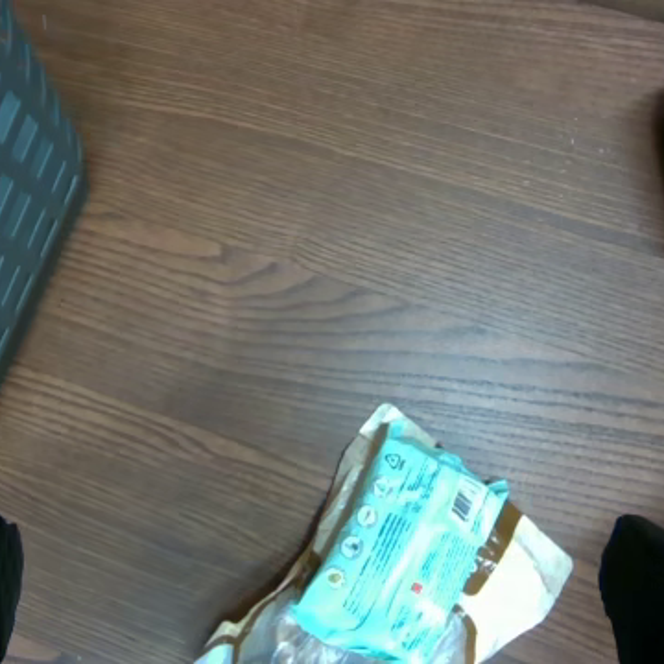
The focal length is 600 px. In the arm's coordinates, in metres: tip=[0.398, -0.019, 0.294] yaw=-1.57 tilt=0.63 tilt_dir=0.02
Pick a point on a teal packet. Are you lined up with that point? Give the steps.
Teal packet: pixel (380, 596)
Going straight down, the gripper lands at: (304, 466)
Gap right in the picture ≈ 0.043 m
Gap up in the picture ≈ -0.069 m
Picture right, in the arm's axes = (cos(yaw), sin(yaw)) = (cos(-1.57), sin(-1.57)) = (0.001, -1.000)
Picture up, in the arm's axes = (-sin(yaw), cos(yaw)) = (1.000, 0.001)
Move = gap right * picture right + gap up * picture up = 0.043 * (0.001, -1.000) + (-0.069) * (1.000, 0.001) = (-0.069, -0.043) m
Target = tip + move = (0.398, -0.019) + (-0.069, -0.043) = (0.329, -0.062) m
Length of the move = sqrt((-0.069)^2 + (-0.043)^2) = 0.081 m
Lined up (within 0.02 m)? 0.081 >= 0.02, so no
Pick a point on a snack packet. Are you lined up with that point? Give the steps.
Snack packet: pixel (430, 572)
Going straight down, the gripper lands at: (304, 466)
Gap right in the picture ≈ 0.071 m
Gap up in the picture ≈ -0.056 m
Picture right, in the arm's axes = (cos(yaw), sin(yaw)) = (cos(-1.57), sin(-1.57)) = (0.001, -1.000)
Picture up, in the arm's axes = (-sin(yaw), cos(yaw)) = (1.000, 0.001)
Move = gap right * picture right + gap up * picture up = 0.071 * (0.001, -1.000) + (-0.056) * (1.000, 0.001) = (-0.056, -0.071) m
Target = tip + move = (0.398, -0.019) + (-0.056, -0.071) = (0.342, -0.090) m
Length of the move = sqrt((-0.056)^2 + (-0.071)^2) = 0.090 m
Lined up (within 0.02 m)? 0.090 >= 0.02, so no
